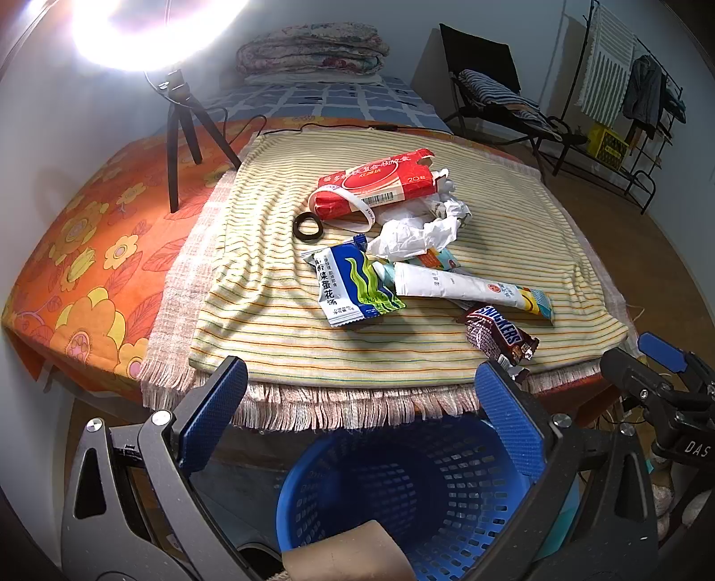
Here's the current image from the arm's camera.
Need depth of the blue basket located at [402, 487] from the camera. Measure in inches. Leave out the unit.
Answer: 14.4
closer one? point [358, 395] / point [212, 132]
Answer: point [358, 395]
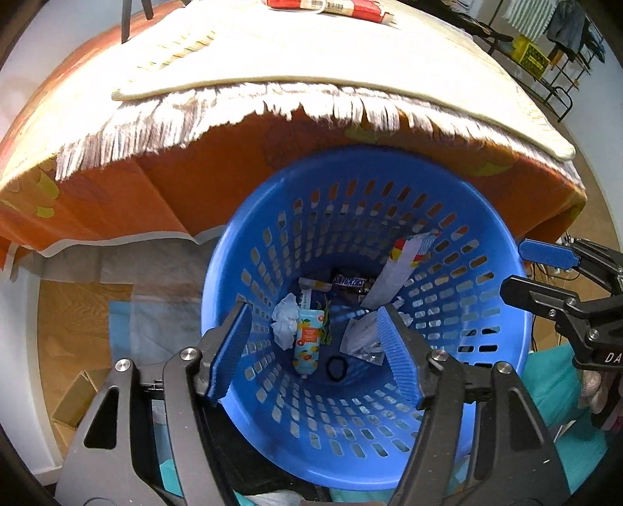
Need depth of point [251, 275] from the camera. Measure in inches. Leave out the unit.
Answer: 6.9
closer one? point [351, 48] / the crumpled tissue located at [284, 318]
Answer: point [351, 48]
